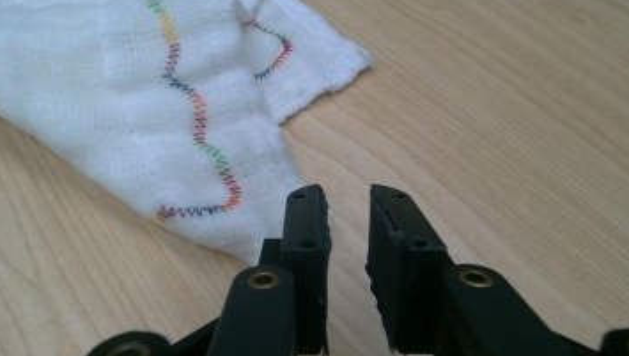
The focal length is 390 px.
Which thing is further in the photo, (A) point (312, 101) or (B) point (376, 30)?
(B) point (376, 30)

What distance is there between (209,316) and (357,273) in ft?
0.174

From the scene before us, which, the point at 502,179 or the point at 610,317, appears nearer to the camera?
the point at 610,317

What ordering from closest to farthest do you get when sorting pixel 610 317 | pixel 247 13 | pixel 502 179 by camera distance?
pixel 610 317 < pixel 502 179 < pixel 247 13

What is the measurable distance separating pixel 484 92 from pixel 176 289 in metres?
0.167

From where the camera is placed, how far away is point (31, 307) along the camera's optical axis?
0.122m

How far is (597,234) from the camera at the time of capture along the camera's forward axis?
15.8 cm

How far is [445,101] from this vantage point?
18.8 centimetres

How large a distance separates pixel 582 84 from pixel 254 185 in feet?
0.600

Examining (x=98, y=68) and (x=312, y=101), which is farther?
(x=312, y=101)

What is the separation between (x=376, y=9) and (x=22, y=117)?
17.8 centimetres

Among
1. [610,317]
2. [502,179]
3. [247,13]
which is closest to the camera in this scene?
[610,317]

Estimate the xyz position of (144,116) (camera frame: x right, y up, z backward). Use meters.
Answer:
(-0.064, 0.023, -0.144)

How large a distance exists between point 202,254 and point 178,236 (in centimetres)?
1.2

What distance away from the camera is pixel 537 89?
0.652 feet

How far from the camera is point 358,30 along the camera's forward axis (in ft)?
0.683

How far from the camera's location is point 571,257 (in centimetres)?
15.1

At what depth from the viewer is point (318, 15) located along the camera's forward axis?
20.7 cm

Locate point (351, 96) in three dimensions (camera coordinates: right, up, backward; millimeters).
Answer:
(18, 38, -183)

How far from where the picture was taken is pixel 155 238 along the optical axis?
13.9 cm

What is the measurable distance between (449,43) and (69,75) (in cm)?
18.1

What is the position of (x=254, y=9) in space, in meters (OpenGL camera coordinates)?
(-0.031, 0.087, -0.202)

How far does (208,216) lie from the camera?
0.136 m
